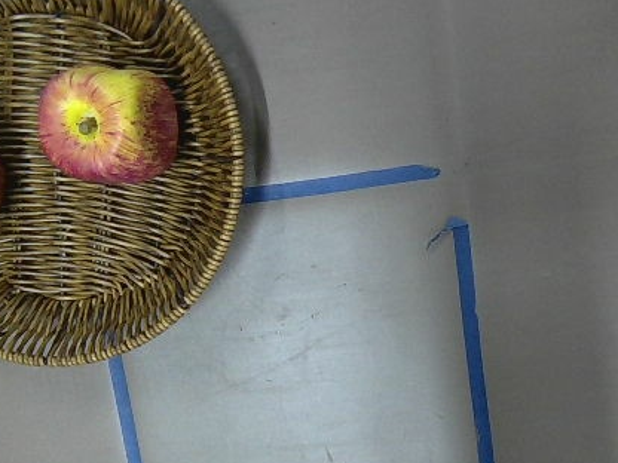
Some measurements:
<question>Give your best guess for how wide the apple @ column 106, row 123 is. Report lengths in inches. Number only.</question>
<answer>2.8</answer>
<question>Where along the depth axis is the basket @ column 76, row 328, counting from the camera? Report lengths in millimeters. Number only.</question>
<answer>437</answer>
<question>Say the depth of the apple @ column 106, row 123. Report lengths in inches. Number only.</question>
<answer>14.2</answer>
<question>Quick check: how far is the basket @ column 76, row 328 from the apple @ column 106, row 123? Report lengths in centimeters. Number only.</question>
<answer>14.3</answer>
